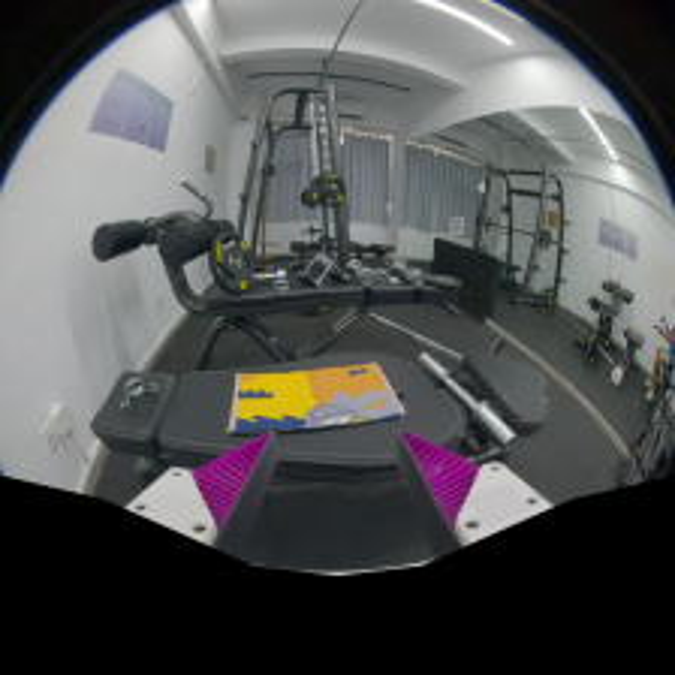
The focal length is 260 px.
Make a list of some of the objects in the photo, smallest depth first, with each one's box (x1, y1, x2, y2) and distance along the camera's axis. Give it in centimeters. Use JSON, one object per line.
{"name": "black weight bench", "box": [90, 353, 467, 479], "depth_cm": 47.0}
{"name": "black weight plate", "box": [208, 235, 253, 295], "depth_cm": 96.1}
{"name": "black weight bench", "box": [175, 271, 461, 371], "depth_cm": 96.8}
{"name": "black weight plate", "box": [307, 175, 347, 208], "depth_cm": 206.2}
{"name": "black flat panel", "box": [431, 238, 500, 322], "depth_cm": 248.8}
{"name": "gray curtain", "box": [265, 133, 389, 226], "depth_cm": 417.8}
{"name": "gray curtain", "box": [404, 145, 482, 238], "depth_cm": 457.6}

